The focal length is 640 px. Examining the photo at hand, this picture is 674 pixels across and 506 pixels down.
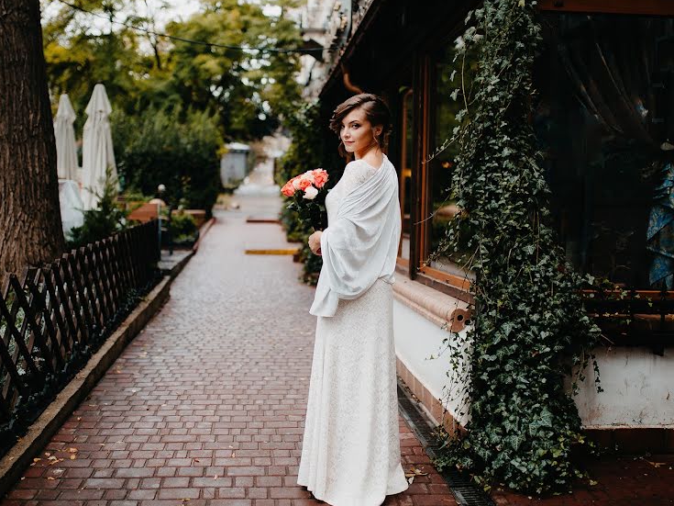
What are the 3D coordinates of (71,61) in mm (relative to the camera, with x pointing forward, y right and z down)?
(25325, -10719, -7716)

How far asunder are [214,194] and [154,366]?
61.1 feet

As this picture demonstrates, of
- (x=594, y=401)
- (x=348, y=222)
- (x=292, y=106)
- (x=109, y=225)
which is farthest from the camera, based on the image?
(x=292, y=106)

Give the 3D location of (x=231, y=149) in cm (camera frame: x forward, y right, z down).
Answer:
(3844, -641, -629)

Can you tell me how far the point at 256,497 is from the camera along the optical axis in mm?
3674

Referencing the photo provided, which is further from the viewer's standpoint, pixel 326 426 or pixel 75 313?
pixel 75 313

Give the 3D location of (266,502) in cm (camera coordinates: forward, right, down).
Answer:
(361, -40, 142)

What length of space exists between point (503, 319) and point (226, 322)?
17.7 feet

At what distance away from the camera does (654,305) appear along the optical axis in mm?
4301

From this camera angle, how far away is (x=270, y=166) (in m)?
71.8

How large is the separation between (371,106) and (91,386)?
12.3ft

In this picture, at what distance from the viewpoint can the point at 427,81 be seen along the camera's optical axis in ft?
20.1

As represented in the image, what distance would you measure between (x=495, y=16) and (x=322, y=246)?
5.77 feet

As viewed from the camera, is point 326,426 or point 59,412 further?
point 59,412

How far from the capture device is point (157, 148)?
20.8 meters

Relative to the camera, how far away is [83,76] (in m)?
26.1

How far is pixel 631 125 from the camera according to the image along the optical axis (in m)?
4.51

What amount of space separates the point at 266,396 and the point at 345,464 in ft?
6.98

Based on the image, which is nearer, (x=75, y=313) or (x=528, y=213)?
(x=528, y=213)

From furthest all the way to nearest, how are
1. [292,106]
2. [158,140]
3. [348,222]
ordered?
[158,140] → [292,106] → [348,222]

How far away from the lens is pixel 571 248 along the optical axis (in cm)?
452

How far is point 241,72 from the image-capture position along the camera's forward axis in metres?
28.9

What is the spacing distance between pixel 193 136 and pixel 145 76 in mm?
9418
